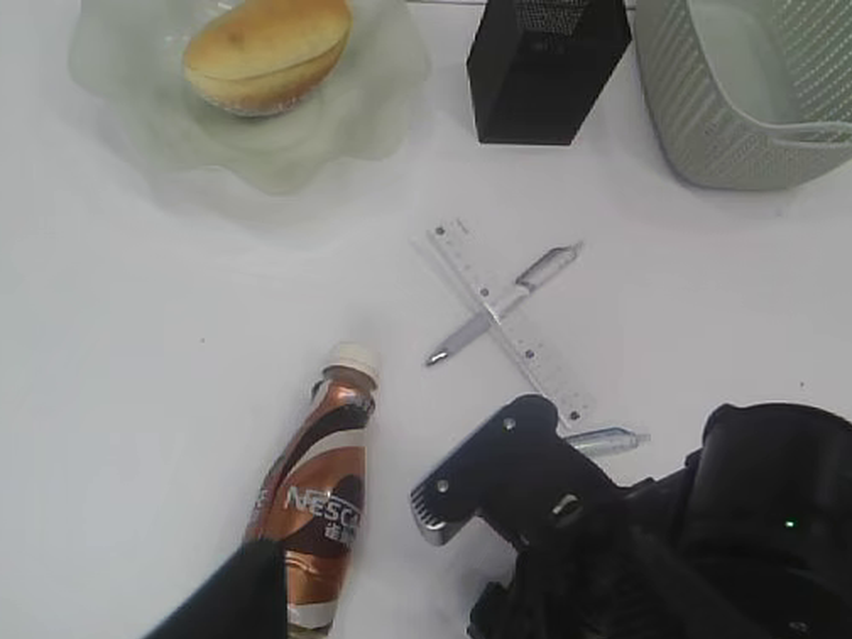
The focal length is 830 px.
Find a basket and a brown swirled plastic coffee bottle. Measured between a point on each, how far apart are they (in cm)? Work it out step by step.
Basket: pixel (766, 92), depth ≈ 67.5 cm
Brown swirled plastic coffee bottle: pixel (308, 511), depth ≈ 42.6 cm
Offset in the image plane ≈ 44.6 cm
Depth offset = 67.5 - 42.6 = 24.9 cm
Distance = sqrt(offset in the image plane^2 + depth offset^2) = sqrt(44.6^2 + 24.9^2) = 51.1 cm
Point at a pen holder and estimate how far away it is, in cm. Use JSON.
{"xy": [545, 58], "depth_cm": 52.2}
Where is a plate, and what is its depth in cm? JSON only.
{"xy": [127, 46], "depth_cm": 52.9}
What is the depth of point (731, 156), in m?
0.579
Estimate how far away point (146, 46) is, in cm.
54.5
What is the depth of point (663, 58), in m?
0.603
